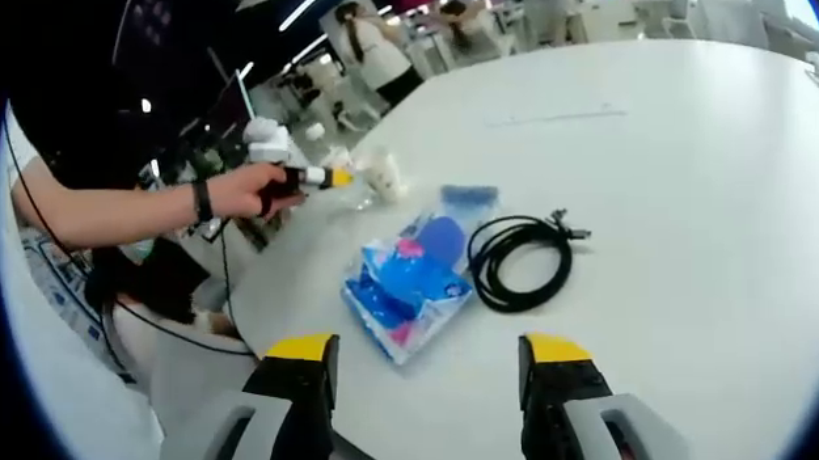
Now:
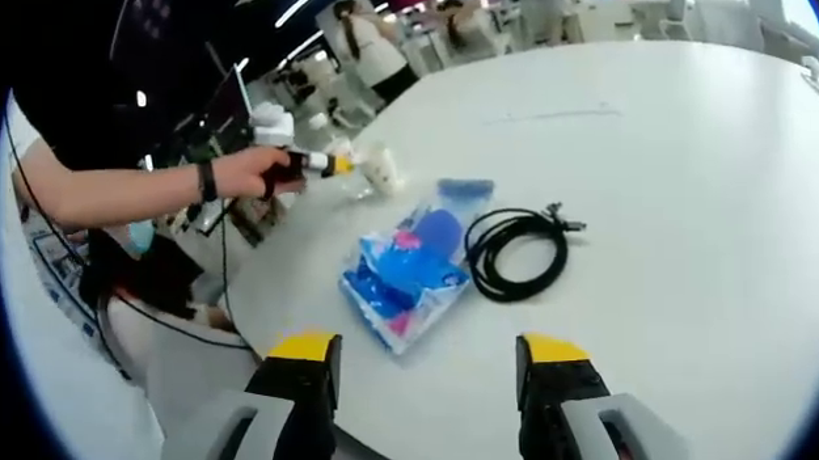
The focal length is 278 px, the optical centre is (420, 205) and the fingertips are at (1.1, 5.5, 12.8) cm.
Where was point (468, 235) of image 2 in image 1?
[471, 243]
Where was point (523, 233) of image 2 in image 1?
[528, 241]
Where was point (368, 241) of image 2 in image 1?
[370, 250]
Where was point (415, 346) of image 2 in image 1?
[417, 357]
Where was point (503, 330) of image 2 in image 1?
[506, 340]
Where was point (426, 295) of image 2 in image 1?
[427, 306]
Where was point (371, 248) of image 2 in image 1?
[373, 257]
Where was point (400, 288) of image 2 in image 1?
[401, 299]
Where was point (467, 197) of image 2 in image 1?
[470, 203]
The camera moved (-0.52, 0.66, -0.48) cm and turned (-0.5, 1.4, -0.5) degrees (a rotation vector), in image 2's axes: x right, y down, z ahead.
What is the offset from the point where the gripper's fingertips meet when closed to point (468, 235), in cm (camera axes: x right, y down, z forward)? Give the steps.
Same point in image 1: (471, 243)
Lens distortion: small
Without the rotation = (471, 243) rotated by (0.5, -1.4, 0.5) degrees = (464, 241)
Parallax in y = 241 - 235 = 6 px, too small to triangulate
Depth by eye ~ 29.4 cm
Right of the camera = (x - centre x) * depth / focal length = (468 - 420) * 29.4 / 278 = 5.1 cm
Down from the camera = (y - centre y) * depth / focal length = (235 - 205) * 29.4 / 278 = 3.2 cm
Offset = (right, down, depth) - fingertips = (5.1, 3.2, 29.4) - (1.1, 5.5, 12.8) = (4.0, -2.3, 16.6) cm
Would closing now pinch that exact spot? no
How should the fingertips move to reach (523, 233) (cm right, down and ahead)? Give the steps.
Same point in image 1: (528, 241)
Lens distortion: small
Without the rotation = (528, 241) rotated by (0.5, -1.4, 0.5) degrees = (520, 239)
Parallax in y = 239 - 233 = 6 px, too small to triangulate
Depth by eye ~ 29.0 cm
Right of the camera ~ 11.3 cm
Down from the camera ~ 3.2 cm
Offset = (right, down, depth) - fingertips = (11.3, 3.2, 29.0) - (1.1, 5.5, 12.8) = (10.2, -2.3, 16.2) cm
Would closing now pinch that exact spot? no
